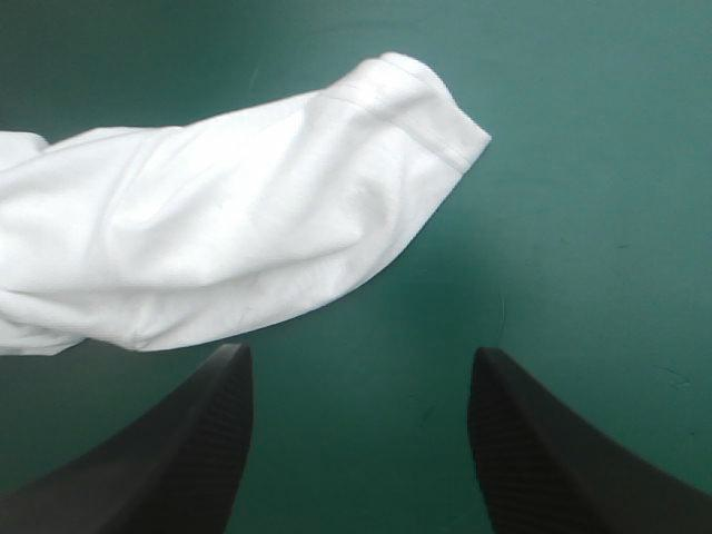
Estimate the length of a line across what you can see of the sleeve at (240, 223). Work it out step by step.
True size ≈ 9.7 cm
Edges: (218, 116), (261, 326)
Apparent size = √((261 - 218)² + (326 - 116)²) = 214 px
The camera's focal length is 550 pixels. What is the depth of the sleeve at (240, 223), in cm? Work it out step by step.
Distance = focal length · true size / apparent size = 550 · 9.7 / 214 = 24.9 cm
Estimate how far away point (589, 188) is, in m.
0.244
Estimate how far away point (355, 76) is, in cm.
22.6
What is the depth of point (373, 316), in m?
0.259
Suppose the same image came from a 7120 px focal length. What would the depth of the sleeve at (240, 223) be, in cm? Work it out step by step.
Distance = focal length · true size / apparent size = 7120 · 9.7 / 214 = 322.7 cm
